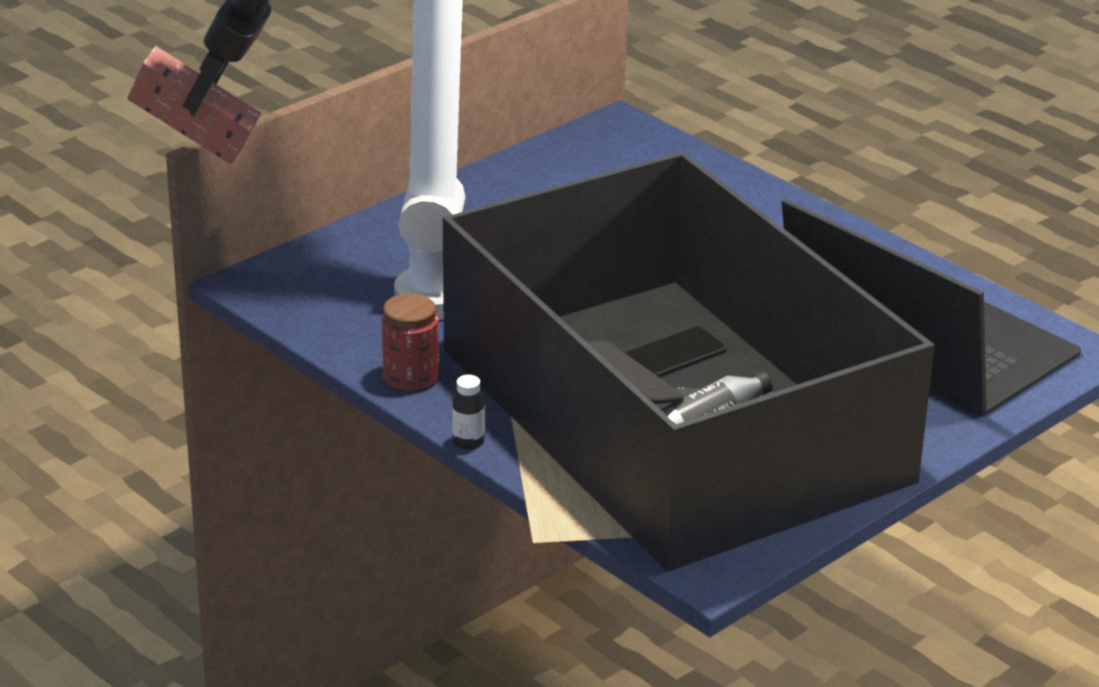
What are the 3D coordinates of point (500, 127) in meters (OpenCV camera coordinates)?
(-0.079, -0.353, 4.195)

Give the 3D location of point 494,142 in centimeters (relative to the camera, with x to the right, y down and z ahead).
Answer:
(-9.1, -32.8, 419.9)

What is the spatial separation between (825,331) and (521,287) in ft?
1.420

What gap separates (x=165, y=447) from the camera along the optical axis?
16.864 ft

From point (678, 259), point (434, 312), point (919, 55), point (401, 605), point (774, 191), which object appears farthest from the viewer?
point (919, 55)

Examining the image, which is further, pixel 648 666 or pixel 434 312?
pixel 648 666

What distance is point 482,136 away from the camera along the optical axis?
417.3 cm

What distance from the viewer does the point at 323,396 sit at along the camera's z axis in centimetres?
416.0

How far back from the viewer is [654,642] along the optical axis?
4.646 meters

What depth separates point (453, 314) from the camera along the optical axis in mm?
3642

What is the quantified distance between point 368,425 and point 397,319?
74.4 centimetres

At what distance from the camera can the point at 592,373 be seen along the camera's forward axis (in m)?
3.308

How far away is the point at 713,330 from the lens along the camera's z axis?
3.755m

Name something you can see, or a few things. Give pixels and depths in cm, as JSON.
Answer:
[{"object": "bottle", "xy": [468, 414], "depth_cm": 346.3}, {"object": "phone", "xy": [638, 374], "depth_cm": 344.7}]

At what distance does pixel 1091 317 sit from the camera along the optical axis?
5611 mm

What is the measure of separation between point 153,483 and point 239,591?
87.9 cm

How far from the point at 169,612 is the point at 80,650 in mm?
183

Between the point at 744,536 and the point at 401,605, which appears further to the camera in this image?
the point at 401,605
